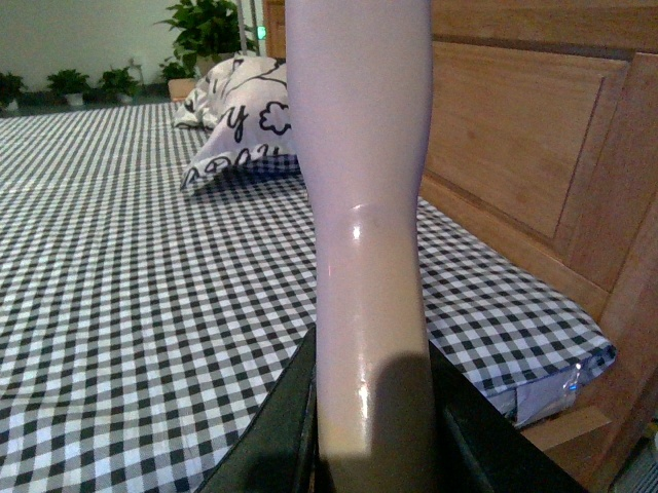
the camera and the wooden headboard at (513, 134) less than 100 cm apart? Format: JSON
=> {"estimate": true}
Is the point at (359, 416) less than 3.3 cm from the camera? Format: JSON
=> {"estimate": false}
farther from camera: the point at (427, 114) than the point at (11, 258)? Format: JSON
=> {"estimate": false}
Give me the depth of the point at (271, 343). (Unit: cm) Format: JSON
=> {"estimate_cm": 40.6}
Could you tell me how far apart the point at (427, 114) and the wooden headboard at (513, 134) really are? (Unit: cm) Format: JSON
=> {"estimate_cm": 47.3}
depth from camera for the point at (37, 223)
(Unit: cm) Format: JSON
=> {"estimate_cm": 64.0}
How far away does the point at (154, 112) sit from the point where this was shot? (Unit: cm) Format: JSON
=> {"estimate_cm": 130.0}
